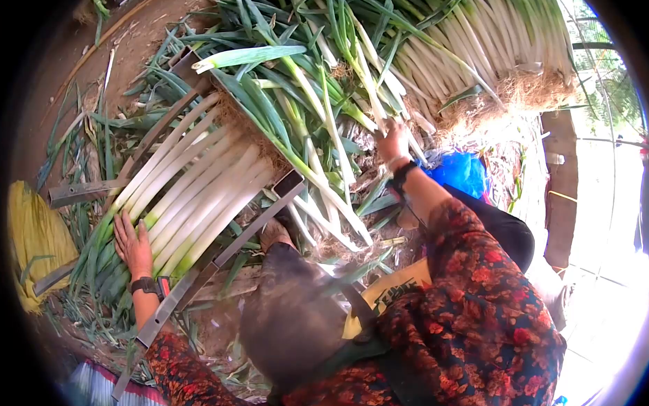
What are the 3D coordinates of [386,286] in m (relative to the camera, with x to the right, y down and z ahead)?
(0.134, 0.180, 0.424)

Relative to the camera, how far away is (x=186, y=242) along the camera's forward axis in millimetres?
370

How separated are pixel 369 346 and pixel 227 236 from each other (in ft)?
1.610

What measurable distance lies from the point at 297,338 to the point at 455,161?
2.408 feet

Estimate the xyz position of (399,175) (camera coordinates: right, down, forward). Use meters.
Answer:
(0.160, -0.060, 0.434)

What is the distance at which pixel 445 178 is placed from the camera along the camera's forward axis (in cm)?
62.3

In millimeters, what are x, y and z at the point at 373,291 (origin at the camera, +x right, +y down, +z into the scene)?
(99, 182, 404)

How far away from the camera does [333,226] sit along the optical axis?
629mm

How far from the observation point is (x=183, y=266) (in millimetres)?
371

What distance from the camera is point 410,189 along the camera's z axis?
41.5 centimetres

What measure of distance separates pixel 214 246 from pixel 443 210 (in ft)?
1.928

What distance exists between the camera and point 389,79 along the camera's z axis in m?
0.527

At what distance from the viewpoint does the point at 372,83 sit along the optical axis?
0.519 meters

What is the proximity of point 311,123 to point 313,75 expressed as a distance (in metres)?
0.138

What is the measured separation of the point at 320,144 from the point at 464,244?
17.90 inches

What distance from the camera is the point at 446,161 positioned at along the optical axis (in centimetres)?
65.7

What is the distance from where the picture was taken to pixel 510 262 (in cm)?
17.3
